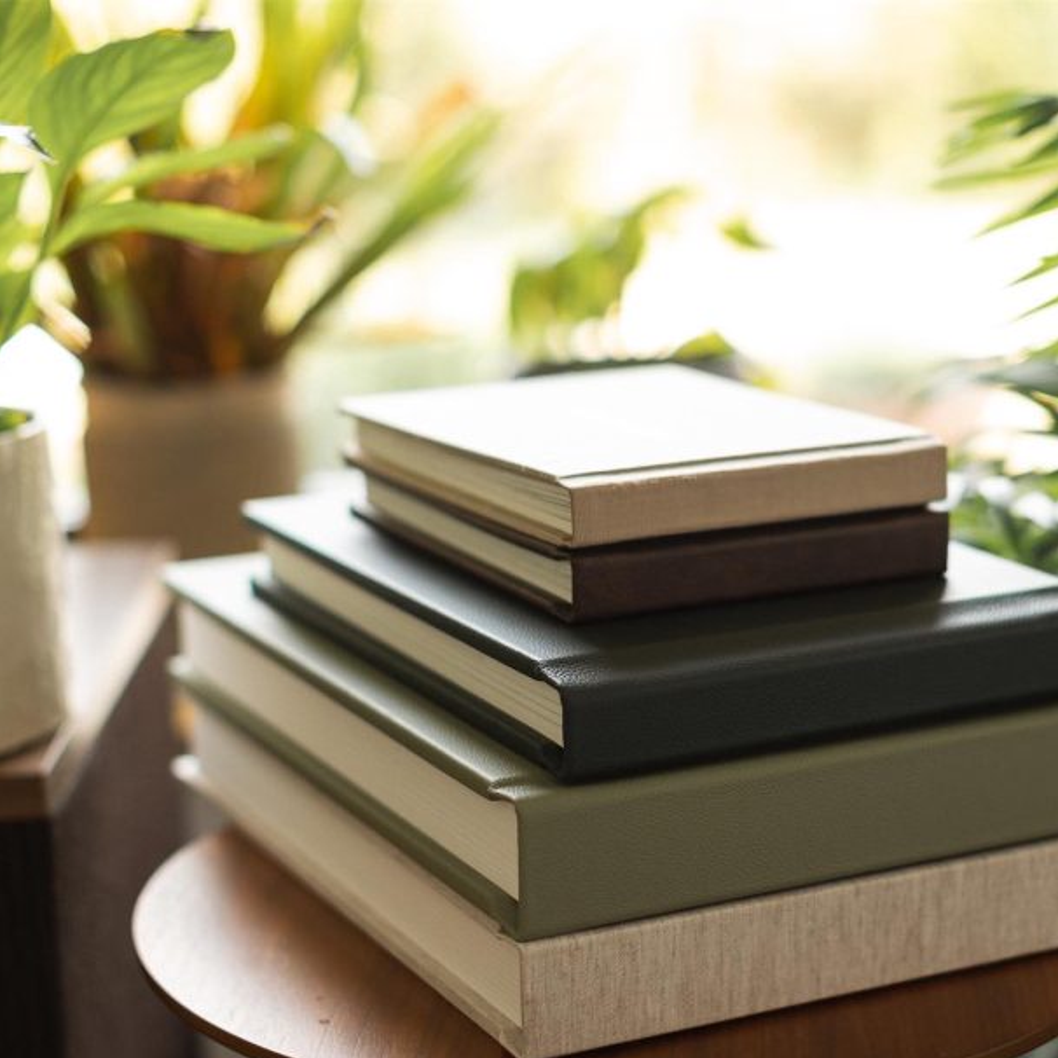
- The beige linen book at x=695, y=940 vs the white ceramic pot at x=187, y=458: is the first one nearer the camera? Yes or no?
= yes
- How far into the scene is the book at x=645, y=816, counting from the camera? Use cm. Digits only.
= 108.5
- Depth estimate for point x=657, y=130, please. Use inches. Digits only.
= 79.9
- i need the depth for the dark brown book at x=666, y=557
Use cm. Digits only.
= 112.8
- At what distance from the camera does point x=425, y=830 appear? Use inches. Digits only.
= 45.0
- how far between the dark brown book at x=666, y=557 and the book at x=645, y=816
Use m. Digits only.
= 0.105
